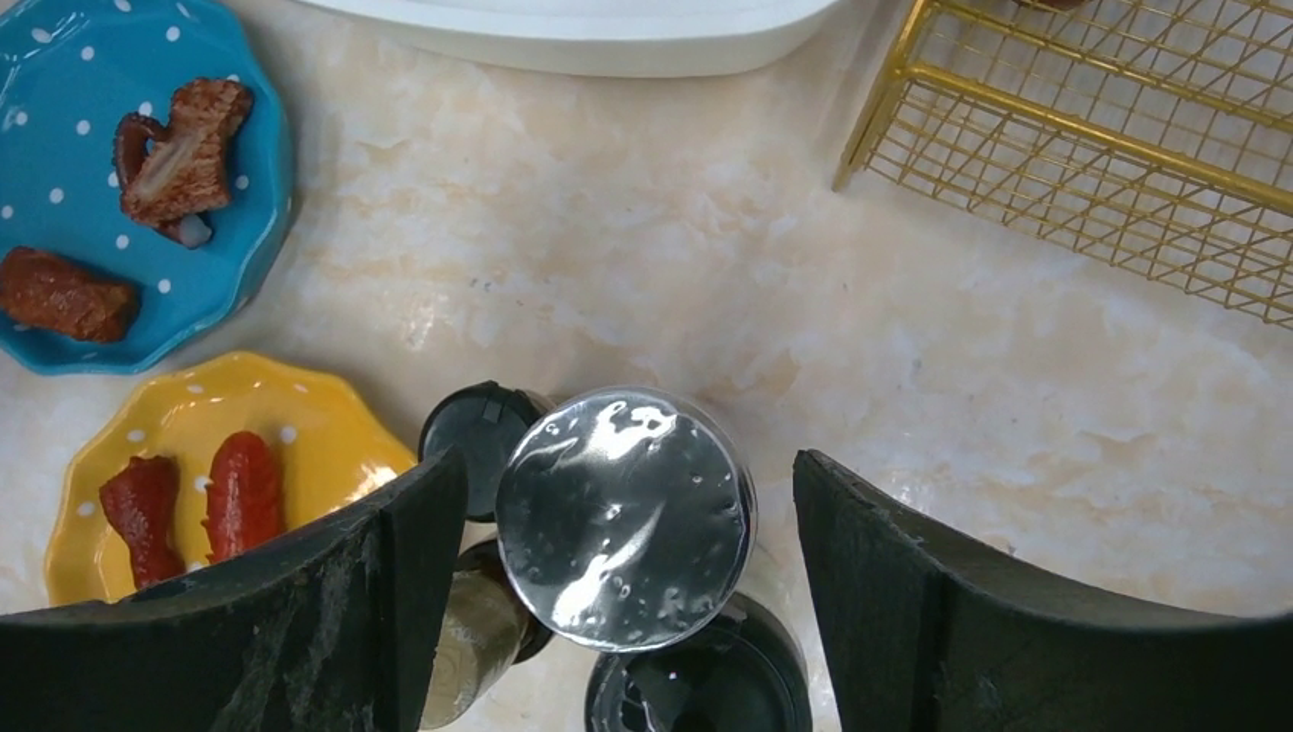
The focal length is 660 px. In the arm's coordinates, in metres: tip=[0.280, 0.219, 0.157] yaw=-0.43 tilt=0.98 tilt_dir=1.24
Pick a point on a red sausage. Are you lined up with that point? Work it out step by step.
Red sausage: at (244, 488)
Spot straight below the gripper: (629, 461)
Error right in the image ≈ -0.185 m
Error up in the image ≈ -0.018 m
Image right, in the arm's axes = (cos(yaw), sin(yaw)) = (cos(-0.43), sin(-0.43)) = (0.909, -0.417)
Image up, in the arm's axes = (-sin(yaw), cos(yaw)) = (0.417, 0.909)
Move = error right * image right + error up * image up = -0.185 * (0.909, -0.417) + (-0.018) * (0.417, 0.909) = (-0.176, 0.061) m
New position = tip + move = (0.280, 0.219) + (-0.176, 0.061) = (0.104, 0.280) m
Length of the move = sqrt((-0.176)^2 + 0.061^2) = 0.186 m
Lined up (within 0.02 m)? 0.186 >= 0.02, so no
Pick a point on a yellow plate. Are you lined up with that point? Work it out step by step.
Yellow plate: at (244, 392)
Spot straight below the gripper: (629, 461)
Error right in the image ≈ -0.205 m
Error up in the image ≈ 0.025 m
Image right, in the arm's axes = (cos(yaw), sin(yaw)) = (cos(-0.43), sin(-0.43)) = (0.909, -0.417)
Image up, in the arm's axes = (-sin(yaw), cos(yaw)) = (0.417, 0.909)
Move = error right * image right + error up * image up = -0.205 * (0.909, -0.417) + 0.025 * (0.417, 0.909) = (-0.176, 0.108) m
New position = tip + move = (0.280, 0.219) + (-0.176, 0.108) = (0.104, 0.327) m
Length of the move = sqrt((-0.176)^2 + 0.108^2) = 0.206 m
Lined up (within 0.02 m)? 0.206 >= 0.02, so no
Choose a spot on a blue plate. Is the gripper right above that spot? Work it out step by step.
Blue plate: at (101, 57)
Spot straight below the gripper: (629, 461)
Error right in the image ≈ -0.292 m
Error up in the image ≈ 0.195 m
Image right, in the arm's axes = (cos(yaw), sin(yaw)) = (cos(-0.43), sin(-0.43)) = (0.909, -0.417)
Image up, in the arm's axes = (-sin(yaw), cos(yaw)) = (0.417, 0.909)
Move = error right * image right + error up * image up = -0.292 * (0.909, -0.417) + 0.195 * (0.417, 0.909) = (-0.184, 0.299) m
New position = tip + move = (0.280, 0.219) + (-0.184, 0.299) = (0.096, 0.518) m
Length of the move = sqrt((-0.184)^2 + 0.299^2) = 0.351 m
Lined up (within 0.02 m)? 0.351 >= 0.02, so no
